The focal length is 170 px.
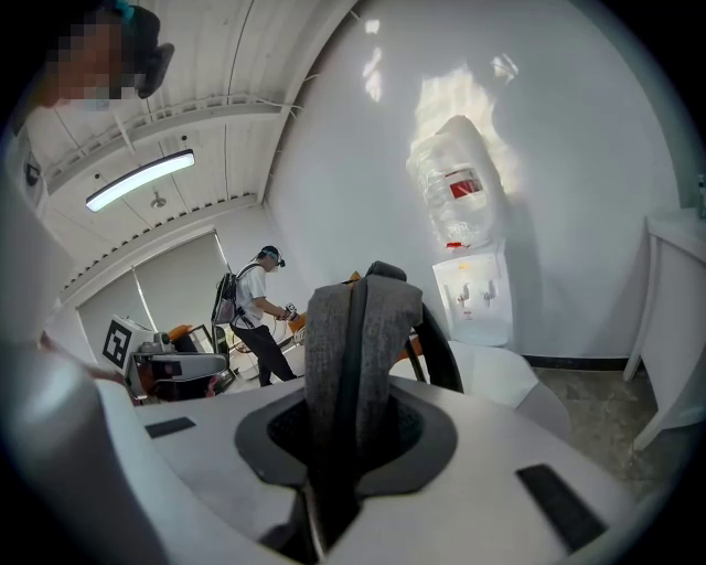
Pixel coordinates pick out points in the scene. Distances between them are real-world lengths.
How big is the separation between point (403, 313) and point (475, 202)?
0.691 meters

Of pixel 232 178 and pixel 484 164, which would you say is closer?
pixel 484 164

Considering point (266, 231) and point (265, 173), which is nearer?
point (265, 173)

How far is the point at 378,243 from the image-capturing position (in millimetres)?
1287

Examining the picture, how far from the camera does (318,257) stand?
2097 millimetres

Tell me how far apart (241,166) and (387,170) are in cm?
217.7

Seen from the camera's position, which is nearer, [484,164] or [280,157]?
[484,164]

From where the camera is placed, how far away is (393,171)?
92.8 cm

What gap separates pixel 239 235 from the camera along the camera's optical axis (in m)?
2.504

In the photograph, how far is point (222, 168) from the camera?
1588 millimetres

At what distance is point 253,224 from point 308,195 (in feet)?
5.211

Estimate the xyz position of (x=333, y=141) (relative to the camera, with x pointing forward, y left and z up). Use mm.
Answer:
(1133, 164, 1235)

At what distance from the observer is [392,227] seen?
1.135 meters

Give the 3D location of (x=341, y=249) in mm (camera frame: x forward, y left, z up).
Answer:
(1674, 121, 391)

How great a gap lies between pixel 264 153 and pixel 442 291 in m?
2.673

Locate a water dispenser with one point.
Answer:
(469,236)

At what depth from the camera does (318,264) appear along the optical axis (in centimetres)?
216.4

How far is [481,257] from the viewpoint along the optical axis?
517mm
